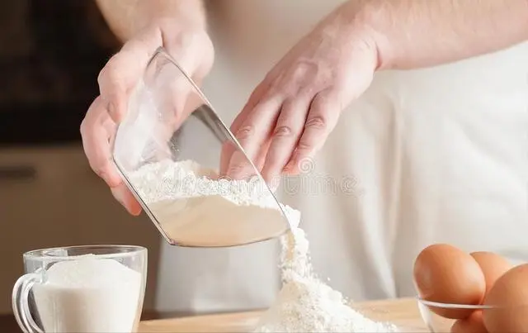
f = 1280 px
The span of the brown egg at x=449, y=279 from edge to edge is 4.5 centimeters.
